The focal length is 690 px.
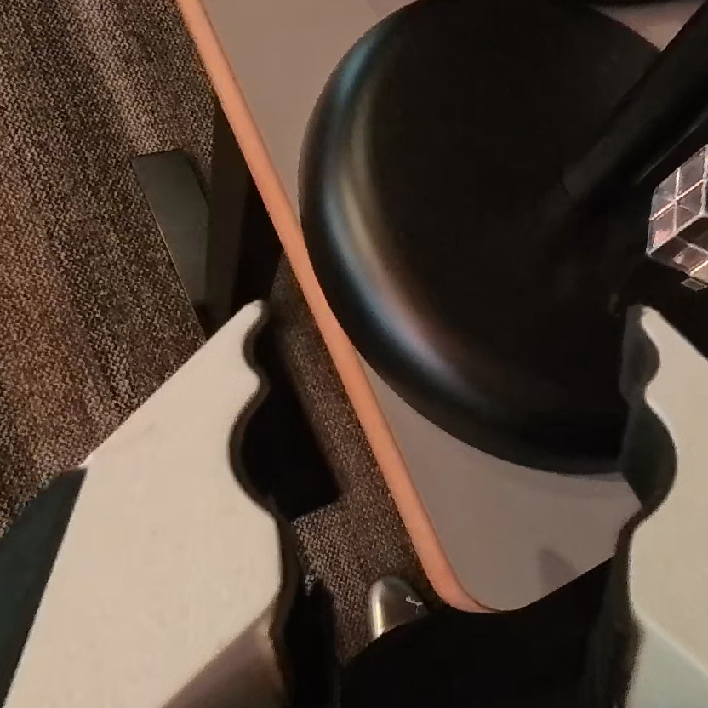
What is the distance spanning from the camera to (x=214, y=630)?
0.072 meters

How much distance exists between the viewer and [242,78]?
32.2 cm

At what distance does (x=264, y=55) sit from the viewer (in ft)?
1.073

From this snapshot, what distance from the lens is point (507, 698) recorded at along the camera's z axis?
1.080ft

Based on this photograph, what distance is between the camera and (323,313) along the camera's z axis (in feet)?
1.002

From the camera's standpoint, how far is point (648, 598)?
0.068 metres

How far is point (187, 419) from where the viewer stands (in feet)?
0.342

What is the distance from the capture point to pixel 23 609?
7.7 cm

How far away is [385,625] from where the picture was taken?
902 millimetres
